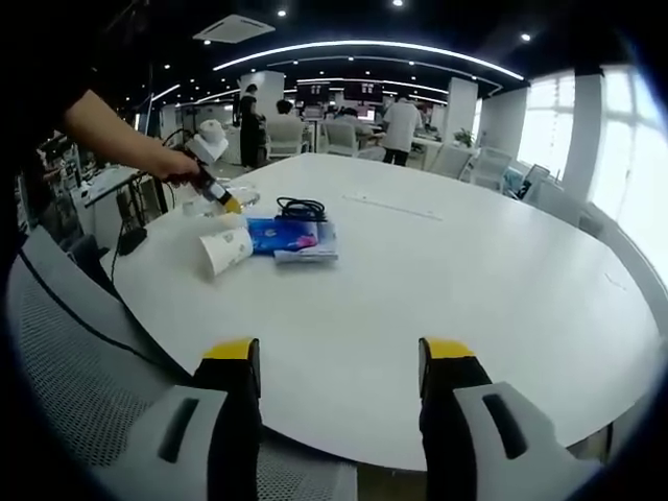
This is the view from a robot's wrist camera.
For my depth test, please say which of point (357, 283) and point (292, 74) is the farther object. point (292, 74)
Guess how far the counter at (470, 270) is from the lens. ~37.2 cm
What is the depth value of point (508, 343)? ~22.6 cm
